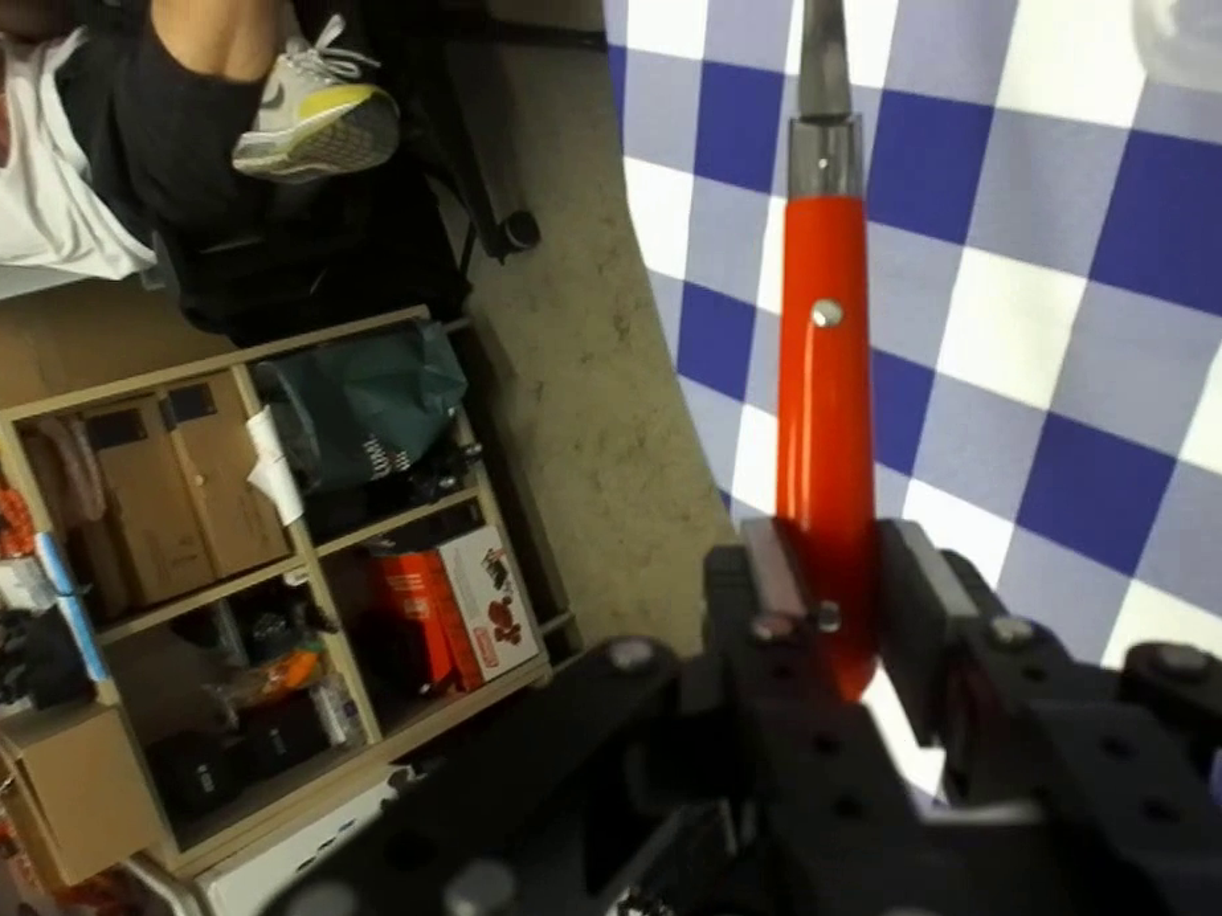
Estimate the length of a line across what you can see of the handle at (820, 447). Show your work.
Actual size ~ 1.6 cm
Edge pixels: (778, 449), (871, 446)
Size in the image = sqrt((871 - 778)**2 + (449 - 446)**2) = 93 px
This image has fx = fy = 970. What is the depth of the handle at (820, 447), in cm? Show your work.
Depth = focal length * actual size / size in the image = 970 * 1.6 / 93 = 16.7 cm
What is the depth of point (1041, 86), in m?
0.285
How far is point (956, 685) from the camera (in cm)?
12.5
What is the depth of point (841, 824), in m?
0.087
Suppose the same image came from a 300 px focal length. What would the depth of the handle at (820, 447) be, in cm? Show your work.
Depth = focal length * actual size / size in the image = 300 * 1.6 / 93 = 5.2 cm
